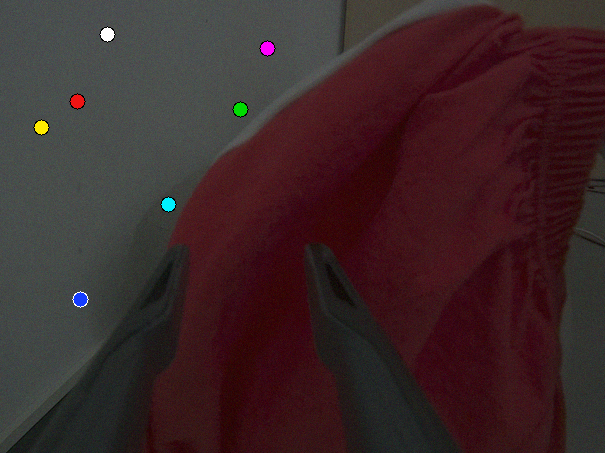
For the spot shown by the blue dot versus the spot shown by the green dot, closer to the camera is the spot shown by the blue dot.
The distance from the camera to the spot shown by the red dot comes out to 48.1 centimetres.
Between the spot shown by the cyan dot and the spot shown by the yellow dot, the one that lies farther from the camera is the spot shown by the cyan dot.
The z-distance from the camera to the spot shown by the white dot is 51.0 centimetres.
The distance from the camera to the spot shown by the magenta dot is 94.3 centimetres.
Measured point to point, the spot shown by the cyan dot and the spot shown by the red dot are 18.4 centimetres apart.
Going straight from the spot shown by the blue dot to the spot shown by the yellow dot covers 26.0 centimetres.
